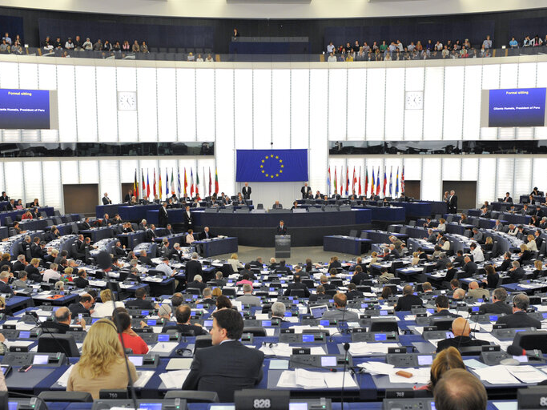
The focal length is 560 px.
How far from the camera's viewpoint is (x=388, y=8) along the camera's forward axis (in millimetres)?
36361

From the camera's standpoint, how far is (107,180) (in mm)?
34467

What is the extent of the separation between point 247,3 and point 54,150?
15415 millimetres

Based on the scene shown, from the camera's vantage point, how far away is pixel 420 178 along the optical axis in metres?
35.3

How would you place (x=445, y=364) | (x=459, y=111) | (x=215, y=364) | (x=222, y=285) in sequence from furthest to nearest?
(x=459, y=111) → (x=222, y=285) → (x=215, y=364) → (x=445, y=364)

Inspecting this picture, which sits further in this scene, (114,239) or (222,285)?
(114,239)

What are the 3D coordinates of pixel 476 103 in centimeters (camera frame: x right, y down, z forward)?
(1214, -605, 3348)

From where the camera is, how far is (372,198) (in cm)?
3061

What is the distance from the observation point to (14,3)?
33.2 metres

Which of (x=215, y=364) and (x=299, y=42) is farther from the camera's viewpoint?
(x=299, y=42)

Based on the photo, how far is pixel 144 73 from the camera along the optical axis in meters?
34.0

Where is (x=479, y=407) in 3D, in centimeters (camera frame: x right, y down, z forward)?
(97, 96, 264)

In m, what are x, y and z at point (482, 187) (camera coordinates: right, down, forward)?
(12.78, -1.05, 34.28)

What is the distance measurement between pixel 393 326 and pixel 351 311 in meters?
1.67

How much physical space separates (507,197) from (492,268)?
16.9m

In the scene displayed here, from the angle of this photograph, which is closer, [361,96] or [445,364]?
[445,364]

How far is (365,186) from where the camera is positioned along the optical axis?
33.4 meters

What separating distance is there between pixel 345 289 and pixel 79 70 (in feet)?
83.1

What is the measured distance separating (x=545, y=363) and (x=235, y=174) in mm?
29529

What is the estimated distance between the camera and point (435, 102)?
3423 centimetres

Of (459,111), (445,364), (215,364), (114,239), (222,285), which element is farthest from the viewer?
(459,111)

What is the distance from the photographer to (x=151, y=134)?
34.5 metres

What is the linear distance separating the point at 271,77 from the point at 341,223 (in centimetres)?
1299
